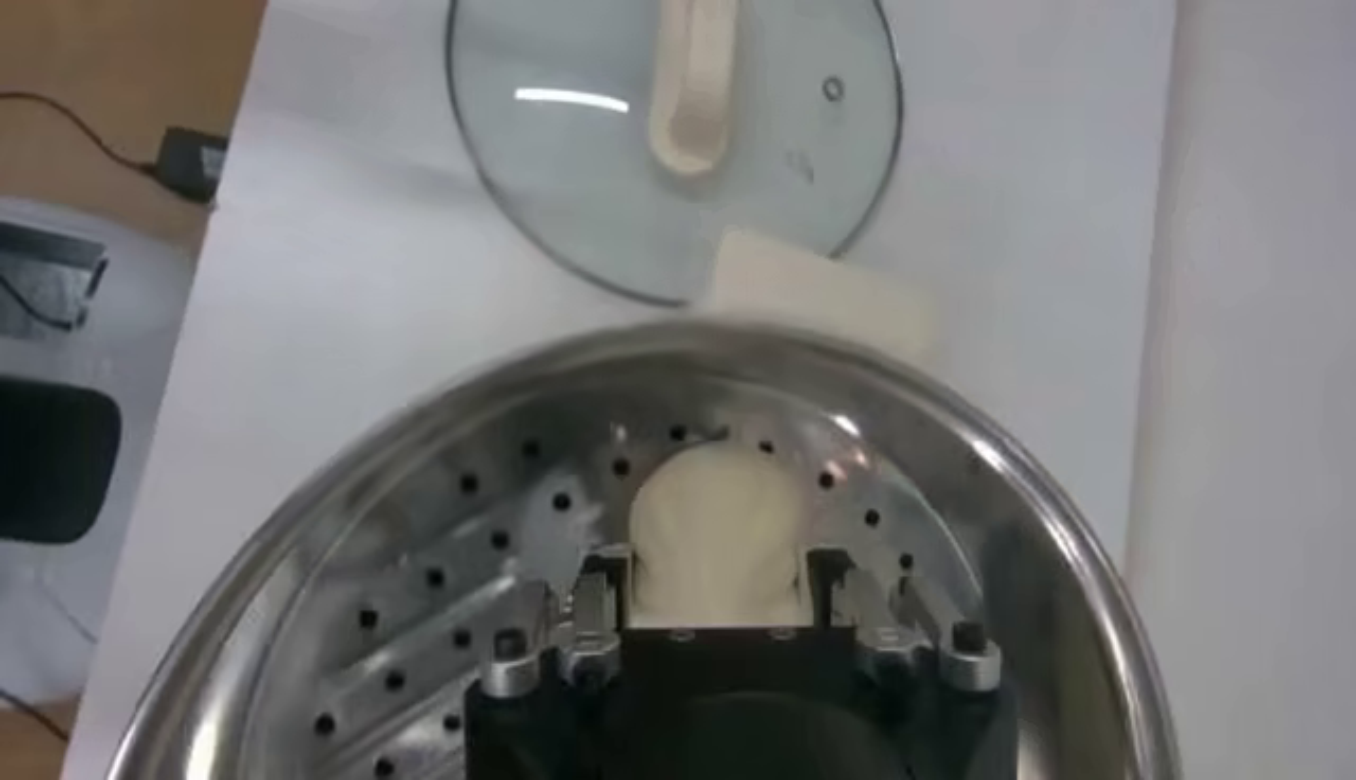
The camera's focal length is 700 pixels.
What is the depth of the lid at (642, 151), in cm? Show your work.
Physical span ≈ 26.8 cm
Edges: (471, 151), (895, 151)
Span in pixels = 895 − 471 = 424 px
Depth = focal length × physical span ÷ span in pixels = 700 × 26.8 ÷ 424 = 44.2 cm
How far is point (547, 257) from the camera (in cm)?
40.7
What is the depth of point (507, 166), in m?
0.406
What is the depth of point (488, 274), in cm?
40.0
